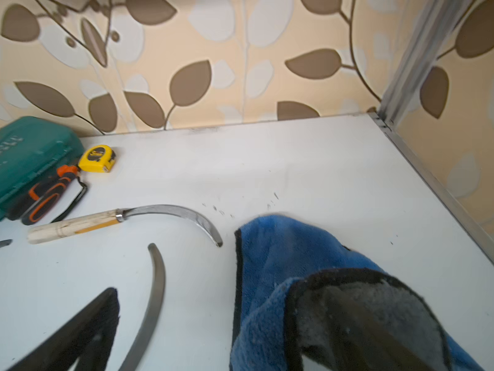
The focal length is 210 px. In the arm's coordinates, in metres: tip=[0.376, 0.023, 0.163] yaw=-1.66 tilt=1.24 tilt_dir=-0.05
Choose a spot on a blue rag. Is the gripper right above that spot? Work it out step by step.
Blue rag: pixel (284, 250)
Spot straight below the gripper: (237, 354)
Offset right in the image ≈ 0.065 m
Offset up in the image ≈ 0.096 m
Image right, in the arm's axes = (cos(yaw), sin(yaw)) = (cos(-1.66), sin(-1.66)) = (-0.089, -0.996)
Image up, in the arm's axes = (-sin(yaw), cos(yaw)) = (0.996, -0.089)
Move = offset right × image right + offset up × image up = 0.065 × (-0.089, -0.996) + 0.096 × (0.996, -0.089) = (0.090, -0.073) m
New position = tip + move = (0.376, 0.023) + (0.090, -0.073) = (0.466, -0.050) m
Distance to move = √(0.090² + (-0.073)²) = 0.116 m
Lined up (within 0.02 m)? 0.116 ≥ 0.02, so no
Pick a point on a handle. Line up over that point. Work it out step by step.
Handle: pixel (76, 226)
Spot straight below the gripper: (237, 354)
Offset right in the image ≈ -0.244 m
Offset up in the image ≈ 0.149 m
Image right, in the arm's axes = (cos(yaw), sin(yaw)) = (cos(-1.66), sin(-1.66)) = (-0.089, -0.996)
Image up, in the arm's axes = (-sin(yaw), cos(yaw)) = (0.996, -0.089)
Move = offset right × image right + offset up × image up = -0.244 × (-0.089, -0.996) + 0.149 × (0.996, -0.089) = (0.170, 0.230) m
New position = tip + move = (0.376, 0.023) + (0.170, 0.230) = (0.546, 0.253) m
Distance to move = √(0.170² + 0.230²) = 0.286 m
Lined up to begin with (within 0.02 m)? 0.286 ≥ 0.02, so no
